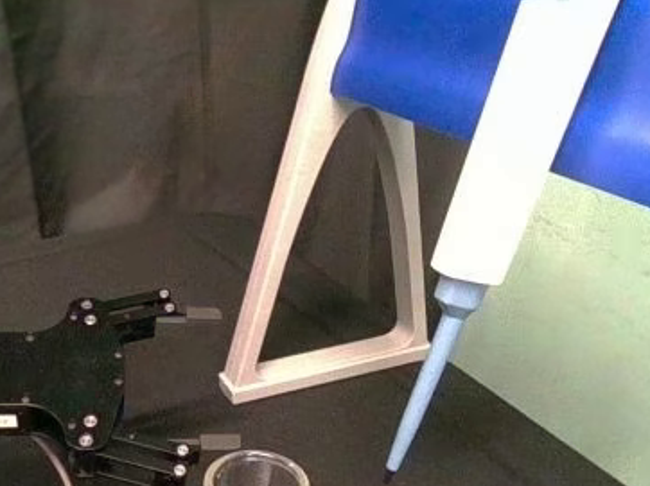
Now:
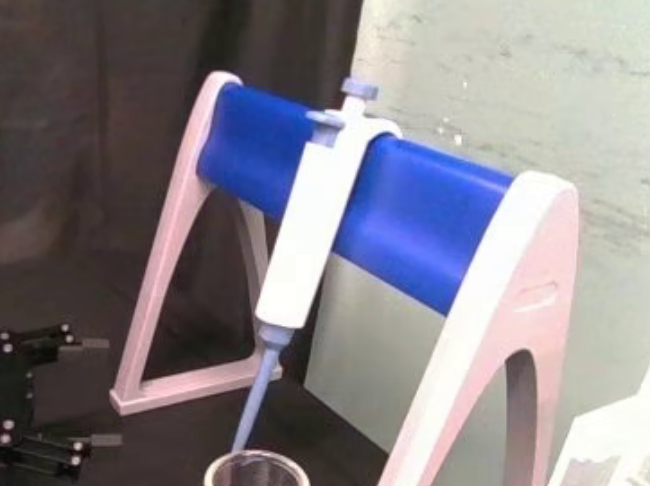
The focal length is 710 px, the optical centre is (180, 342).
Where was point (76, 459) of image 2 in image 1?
[180, 468]
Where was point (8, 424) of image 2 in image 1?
[89, 420]
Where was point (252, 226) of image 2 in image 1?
[400, 160]
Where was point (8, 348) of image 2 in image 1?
[90, 321]
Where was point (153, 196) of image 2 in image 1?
[264, 148]
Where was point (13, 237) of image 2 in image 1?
[106, 200]
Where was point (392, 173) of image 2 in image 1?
out of view
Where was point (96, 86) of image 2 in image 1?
[196, 19]
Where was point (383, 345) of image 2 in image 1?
[540, 317]
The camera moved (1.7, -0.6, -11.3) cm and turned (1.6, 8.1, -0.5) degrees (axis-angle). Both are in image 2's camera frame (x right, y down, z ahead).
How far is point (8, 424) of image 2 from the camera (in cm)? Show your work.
In image 1: (89, 420)
Lens distortion: small
Without the rotation = (89, 420) rotated by (-1.6, -8.1, 0.5) degrees = (-17, 441)
Shift in x = -17 - 8 = -25 px
Pixels from centre = -17 - 180 = -197 px
Depth = (focal length · move right - pixels from centre · move ahead) / shift = (710 · 1.7 - (-197) · (-11.3)) / (-25) = (1207 - 2226.1) / (-25) = -1019.1 / (-25) = 40.8 cm
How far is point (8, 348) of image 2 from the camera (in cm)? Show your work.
In image 1: (90, 321)
Lens distortion: small
Without the rotation = (90, 321) rotated by (-1.6, -8.1, 0.5) degrees = (-14, 339)
Shift in x = -14 - 8 = -22 px
Pixels from centre = -14 - 180 = -194 px
Depth = (focal length · move right - pixels from centre · move ahead) / shift = (710 · 1.7 - (-194) · (-11.3)) / (-22) = (1207 - 2192.2) / (-22) = -985.2 / (-22) = 44.8 cm
